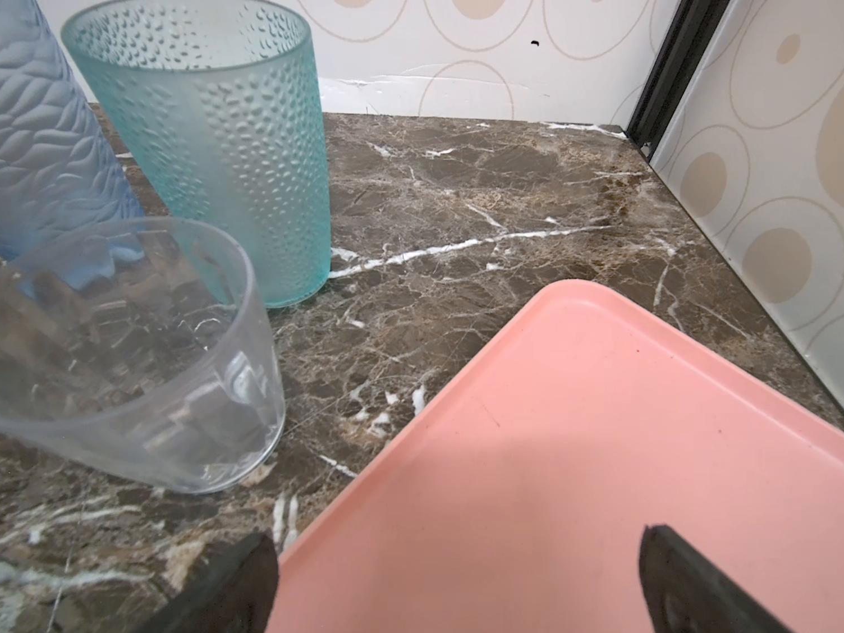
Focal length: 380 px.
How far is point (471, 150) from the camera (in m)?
0.334
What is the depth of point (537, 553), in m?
0.152
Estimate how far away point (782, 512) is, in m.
0.171
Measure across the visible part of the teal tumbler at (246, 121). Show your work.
Physical size ≈ 7.6 cm
Opposite edges: (150, 181), (316, 78)
Size in the image = √((316 − 150)² + (181 − 78)²) = 195 px
